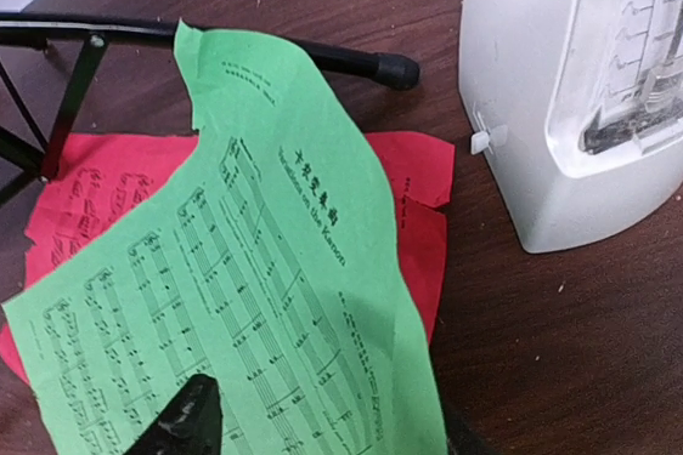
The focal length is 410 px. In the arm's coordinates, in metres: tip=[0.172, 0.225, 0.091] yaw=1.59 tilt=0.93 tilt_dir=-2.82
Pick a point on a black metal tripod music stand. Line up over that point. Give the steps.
Black metal tripod music stand: pixel (9, 29)
Spot straight below the gripper: (379, 378)
Gap right in the picture ≈ -0.124 m
Gap up in the picture ≈ 0.138 m
Picture right, in the arm's axes = (cos(yaw), sin(yaw)) = (cos(1.59), sin(1.59)) = (-0.019, 1.000)
Picture up, in the arm's axes = (-sin(yaw), cos(yaw)) = (-1.000, -0.019)
Move = gap right × picture right + gap up × picture up = -0.124 × (-0.019, 1.000) + 0.138 × (-1.000, -0.019) = (-0.136, -0.127) m
Goal = tip + move = (0.172, 0.225) + (-0.136, -0.127) = (0.036, 0.098) m
Distance to move = √((-0.136)² + (-0.127)²) = 0.186 m
Lined up to begin with (within 0.02 m)? 0.186 ≥ 0.02, so no
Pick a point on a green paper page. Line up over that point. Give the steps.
Green paper page: pixel (254, 278)
Spot straight below the gripper: (379, 378)
Gap right in the picture ≈ -0.055 m
Gap up in the picture ≈ 0.049 m
Picture right, in the arm's axes = (cos(yaw), sin(yaw)) = (cos(1.59), sin(1.59)) = (-0.019, 1.000)
Picture up, in the arm's axes = (-sin(yaw), cos(yaw)) = (-1.000, -0.019)
Move = gap right × picture right + gap up × picture up = -0.055 × (-0.019, 1.000) + 0.049 × (-1.000, -0.019) = (-0.048, -0.056) m
Goal = tip + move = (0.172, 0.225) + (-0.048, -0.056) = (0.124, 0.169) m
Distance to move = √((-0.048)² + (-0.056)²) = 0.074 m
Lined up to begin with (within 0.02 m)? 0.074 ≥ 0.02, so no
